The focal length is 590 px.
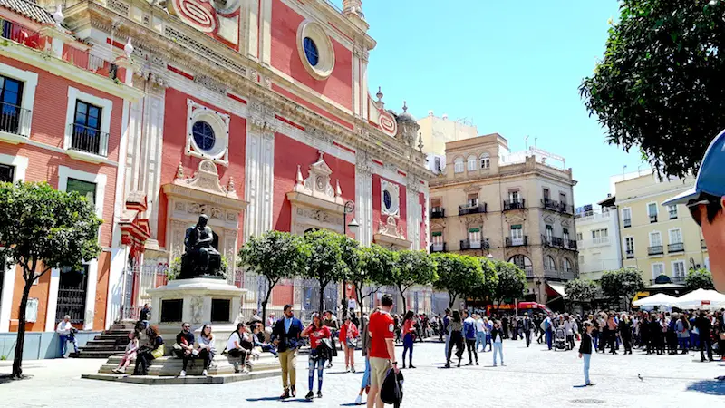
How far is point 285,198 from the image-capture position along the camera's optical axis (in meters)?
27.6

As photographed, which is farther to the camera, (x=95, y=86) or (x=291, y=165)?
(x=291, y=165)

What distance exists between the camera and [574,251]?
167 feet

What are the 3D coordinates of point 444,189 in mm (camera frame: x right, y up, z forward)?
(7208, 1314, 52062)

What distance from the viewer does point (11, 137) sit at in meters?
16.6

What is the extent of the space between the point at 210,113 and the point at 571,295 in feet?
105

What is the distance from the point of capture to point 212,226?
2345cm

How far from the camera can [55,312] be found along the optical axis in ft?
56.4

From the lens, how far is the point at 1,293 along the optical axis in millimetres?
16172

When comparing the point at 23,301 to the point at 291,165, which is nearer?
the point at 23,301

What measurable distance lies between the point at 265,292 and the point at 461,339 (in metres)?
11.2

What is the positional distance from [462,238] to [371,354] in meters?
43.8

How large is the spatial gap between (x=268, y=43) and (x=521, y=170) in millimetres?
27878

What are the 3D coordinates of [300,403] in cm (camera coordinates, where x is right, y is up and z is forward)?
(-94, -302, 895)

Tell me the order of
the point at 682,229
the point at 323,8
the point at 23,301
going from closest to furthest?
the point at 23,301
the point at 323,8
the point at 682,229

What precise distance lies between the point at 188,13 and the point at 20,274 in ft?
41.6

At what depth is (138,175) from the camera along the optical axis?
2095cm

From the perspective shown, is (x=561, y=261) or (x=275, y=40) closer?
(x=275, y=40)

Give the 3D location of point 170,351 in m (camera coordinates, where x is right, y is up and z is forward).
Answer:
(-3.82, -2.94, 11.81)

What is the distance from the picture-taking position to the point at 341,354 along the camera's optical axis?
67.5 ft

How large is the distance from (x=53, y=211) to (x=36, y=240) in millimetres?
697

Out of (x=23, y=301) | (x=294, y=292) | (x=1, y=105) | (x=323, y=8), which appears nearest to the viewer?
(x=23, y=301)

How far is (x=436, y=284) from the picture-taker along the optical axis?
33594mm
